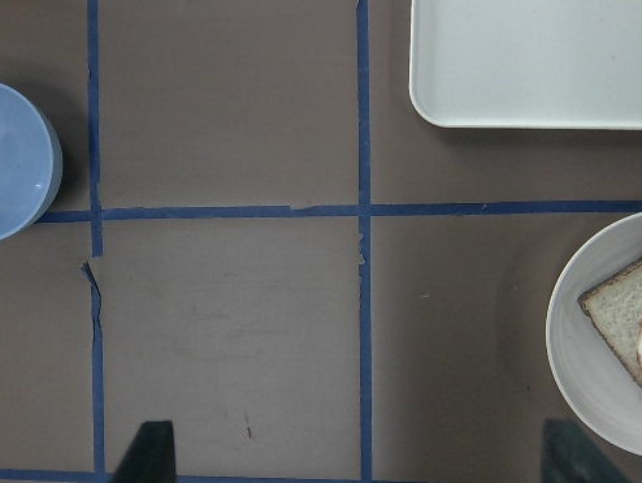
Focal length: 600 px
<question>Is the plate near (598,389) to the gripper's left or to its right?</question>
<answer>right</answer>
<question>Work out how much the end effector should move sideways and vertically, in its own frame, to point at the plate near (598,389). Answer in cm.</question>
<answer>22.7 to the right, 12.1 down</answer>
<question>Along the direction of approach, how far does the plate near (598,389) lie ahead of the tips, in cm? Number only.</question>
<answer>33.0</answer>
